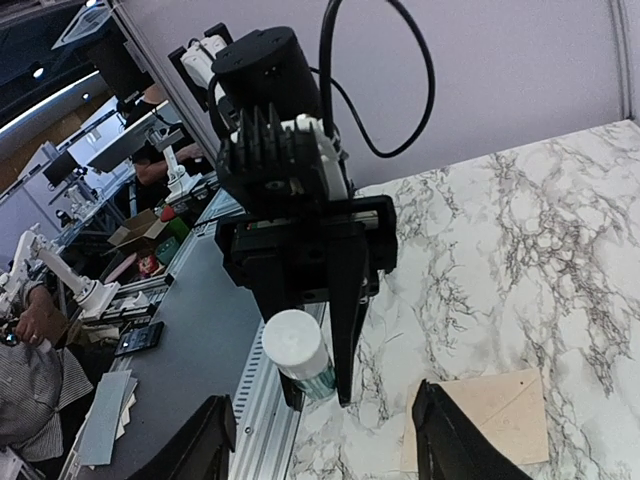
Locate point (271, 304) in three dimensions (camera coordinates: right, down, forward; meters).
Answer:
(-0.020, 0.032, 0.166)

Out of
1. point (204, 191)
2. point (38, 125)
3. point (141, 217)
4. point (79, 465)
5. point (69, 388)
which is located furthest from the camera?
point (38, 125)

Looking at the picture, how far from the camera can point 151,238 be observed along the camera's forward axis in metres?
2.644

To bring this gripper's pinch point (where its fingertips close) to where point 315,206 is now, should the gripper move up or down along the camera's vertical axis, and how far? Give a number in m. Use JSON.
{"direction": "up", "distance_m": 0.067}

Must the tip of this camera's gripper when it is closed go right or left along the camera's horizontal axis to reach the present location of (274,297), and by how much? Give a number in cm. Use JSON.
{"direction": "left", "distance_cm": 1.9}

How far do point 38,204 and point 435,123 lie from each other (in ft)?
12.147

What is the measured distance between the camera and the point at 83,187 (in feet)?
9.465

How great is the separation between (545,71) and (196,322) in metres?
0.937

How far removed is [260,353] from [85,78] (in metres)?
5.218

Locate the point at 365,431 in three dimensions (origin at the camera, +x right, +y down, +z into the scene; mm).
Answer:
(65, 232, 368)

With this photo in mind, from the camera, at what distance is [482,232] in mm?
519

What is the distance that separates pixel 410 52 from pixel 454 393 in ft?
2.023

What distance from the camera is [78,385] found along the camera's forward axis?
0.790 meters

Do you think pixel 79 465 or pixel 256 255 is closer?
pixel 256 255

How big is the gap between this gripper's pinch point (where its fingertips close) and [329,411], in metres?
0.364

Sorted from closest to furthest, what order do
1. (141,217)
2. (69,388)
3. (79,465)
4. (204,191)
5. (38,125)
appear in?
(79,465), (69,388), (204,191), (141,217), (38,125)

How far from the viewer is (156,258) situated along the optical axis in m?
2.642

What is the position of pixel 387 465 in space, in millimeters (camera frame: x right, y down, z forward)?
(85, 254, 322)

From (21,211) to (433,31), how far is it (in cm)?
378.5

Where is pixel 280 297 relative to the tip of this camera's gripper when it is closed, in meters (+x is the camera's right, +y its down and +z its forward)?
(-0.016, -0.023, 0.073)

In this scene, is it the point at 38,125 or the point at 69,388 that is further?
the point at 38,125

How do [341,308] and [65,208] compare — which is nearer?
[341,308]

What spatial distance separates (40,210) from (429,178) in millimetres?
3682

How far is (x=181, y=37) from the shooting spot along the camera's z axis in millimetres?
661

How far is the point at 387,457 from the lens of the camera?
0.330m

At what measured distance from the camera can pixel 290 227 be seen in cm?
18.2

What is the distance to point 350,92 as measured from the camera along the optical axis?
69.6 centimetres
